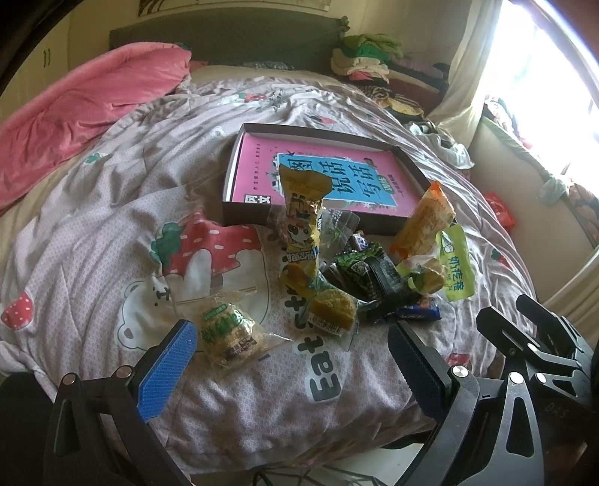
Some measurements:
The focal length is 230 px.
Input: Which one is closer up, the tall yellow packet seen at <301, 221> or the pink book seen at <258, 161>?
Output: That's the tall yellow packet.
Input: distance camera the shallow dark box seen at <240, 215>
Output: Around 0.22 m.
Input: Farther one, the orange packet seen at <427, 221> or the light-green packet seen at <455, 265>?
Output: I'd go with the orange packet.
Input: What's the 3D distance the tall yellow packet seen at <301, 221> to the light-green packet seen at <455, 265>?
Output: Around 0.16 m, point to point.
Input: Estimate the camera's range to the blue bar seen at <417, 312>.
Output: Its depth is about 0.20 m.
